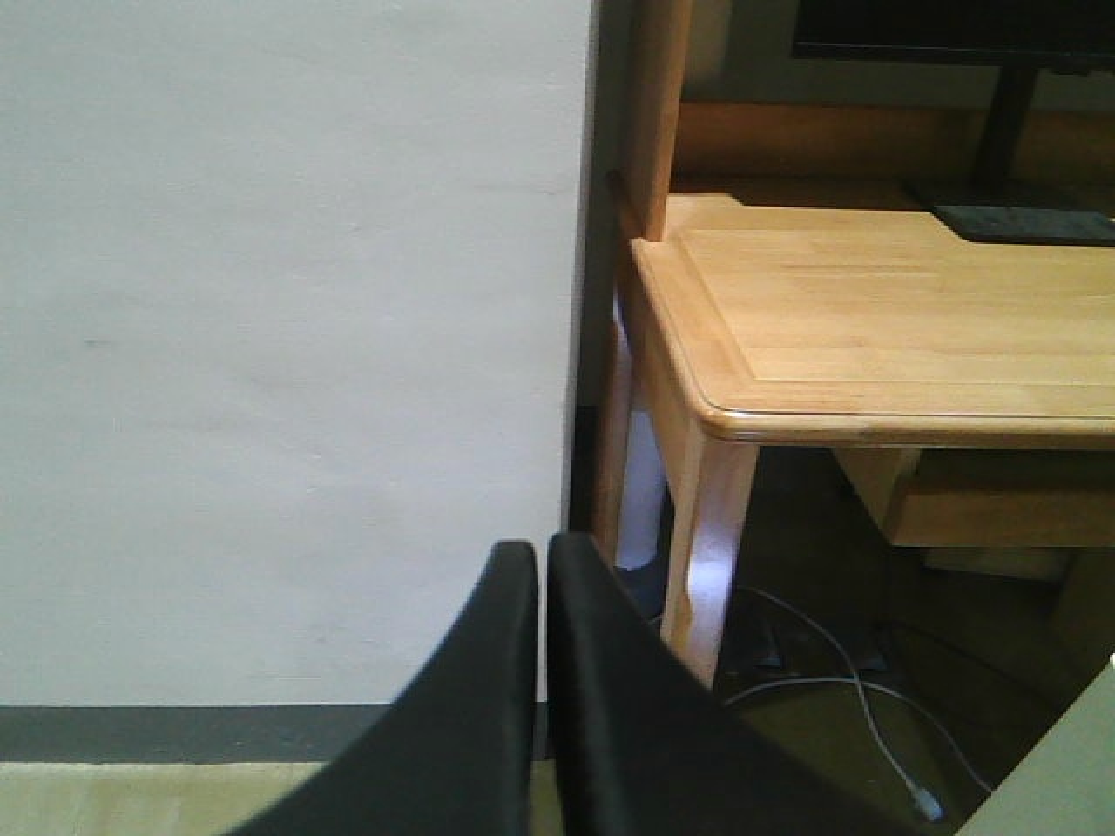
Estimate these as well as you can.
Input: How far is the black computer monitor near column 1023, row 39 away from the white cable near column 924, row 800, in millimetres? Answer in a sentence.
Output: Measured in 3D, the distance from the black computer monitor near column 1023, row 39 to the white cable near column 924, row 800 is 924 mm.
